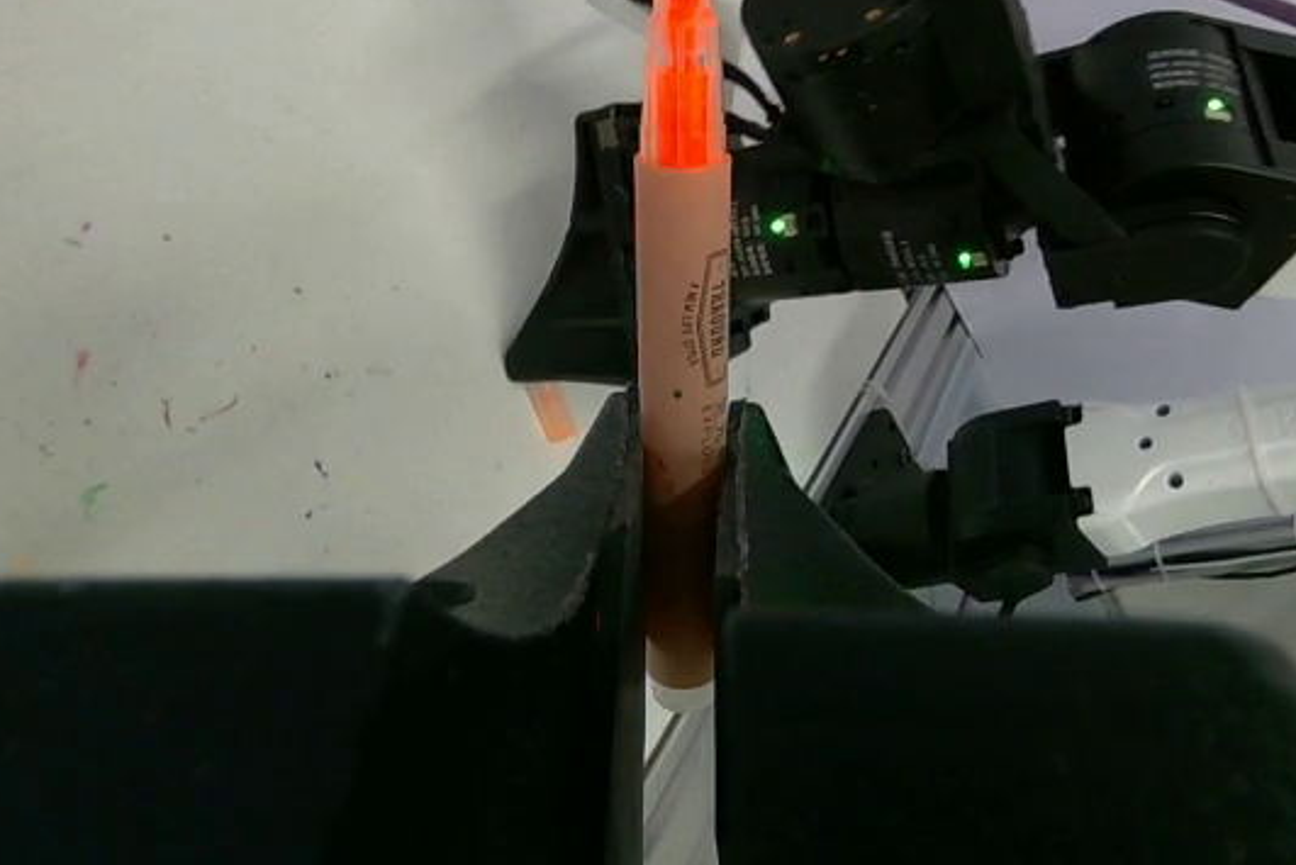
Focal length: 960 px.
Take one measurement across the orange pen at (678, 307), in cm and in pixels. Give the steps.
Actual span ≈ 1.1 cm
Edges: (637, 307), (727, 307)
Span in pixels = 727 - 637 = 90 px
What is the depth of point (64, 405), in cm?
26.7
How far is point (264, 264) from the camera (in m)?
0.327
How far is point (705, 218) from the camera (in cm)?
10.6
